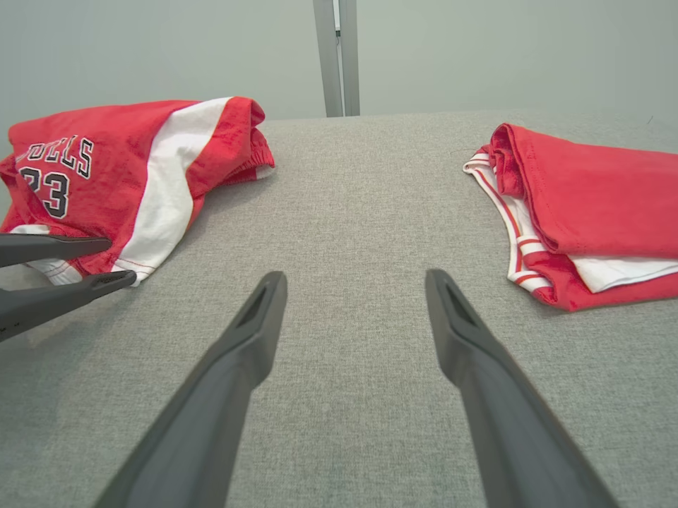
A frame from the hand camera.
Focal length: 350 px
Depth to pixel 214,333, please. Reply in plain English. Maybe 22.0 cm.
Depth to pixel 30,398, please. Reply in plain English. Maybe 20.4 cm.
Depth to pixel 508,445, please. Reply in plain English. Maybe 6.3 cm.
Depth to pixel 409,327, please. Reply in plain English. Maybe 21.4 cm.
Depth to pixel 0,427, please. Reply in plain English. Maybe 19.5 cm.
